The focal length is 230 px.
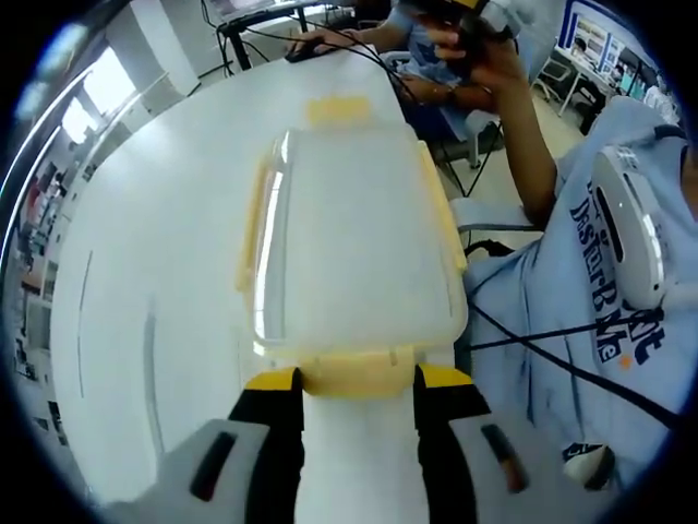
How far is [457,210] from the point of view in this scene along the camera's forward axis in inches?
13.78

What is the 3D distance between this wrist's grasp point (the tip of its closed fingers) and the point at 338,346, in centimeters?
0.7

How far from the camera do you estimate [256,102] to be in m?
0.266

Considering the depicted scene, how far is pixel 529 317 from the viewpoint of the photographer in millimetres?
205

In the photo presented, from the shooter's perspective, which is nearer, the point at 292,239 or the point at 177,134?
the point at 292,239

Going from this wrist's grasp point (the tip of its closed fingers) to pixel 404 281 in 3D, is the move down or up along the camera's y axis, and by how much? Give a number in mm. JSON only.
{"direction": "up", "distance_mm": 38}

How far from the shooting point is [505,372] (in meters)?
0.201

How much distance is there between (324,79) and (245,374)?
38.4 cm

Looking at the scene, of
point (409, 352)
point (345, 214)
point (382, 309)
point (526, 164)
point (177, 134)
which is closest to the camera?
point (409, 352)

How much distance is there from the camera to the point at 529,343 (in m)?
0.186

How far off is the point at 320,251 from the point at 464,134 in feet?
2.234

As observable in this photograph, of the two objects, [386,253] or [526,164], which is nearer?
[386,253]

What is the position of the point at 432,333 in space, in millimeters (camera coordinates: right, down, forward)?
(46, 42, 124)

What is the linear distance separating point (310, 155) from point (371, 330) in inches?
5.52

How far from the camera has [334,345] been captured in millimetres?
125

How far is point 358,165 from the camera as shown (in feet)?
0.545

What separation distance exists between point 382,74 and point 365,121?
17.3 centimetres

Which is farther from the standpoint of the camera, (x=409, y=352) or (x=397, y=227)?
(x=397, y=227)

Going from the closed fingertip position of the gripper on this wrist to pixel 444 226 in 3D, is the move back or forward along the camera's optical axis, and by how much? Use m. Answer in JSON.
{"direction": "forward", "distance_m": 0.022}

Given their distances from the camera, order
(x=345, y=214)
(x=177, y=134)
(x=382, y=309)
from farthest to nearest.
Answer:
(x=177, y=134)
(x=345, y=214)
(x=382, y=309)

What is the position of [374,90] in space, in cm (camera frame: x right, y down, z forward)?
(2.7, -22.4, 23.9)

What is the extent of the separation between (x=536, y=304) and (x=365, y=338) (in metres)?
0.217

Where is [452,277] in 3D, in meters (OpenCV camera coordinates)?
(0.061, 0.010, 0.135)

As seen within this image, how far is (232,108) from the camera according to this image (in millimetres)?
273

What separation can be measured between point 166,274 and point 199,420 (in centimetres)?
13.9

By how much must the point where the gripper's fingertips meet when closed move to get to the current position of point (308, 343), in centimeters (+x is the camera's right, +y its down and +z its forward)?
(-2.4, -0.2, 0.3)

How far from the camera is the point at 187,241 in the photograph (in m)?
0.180
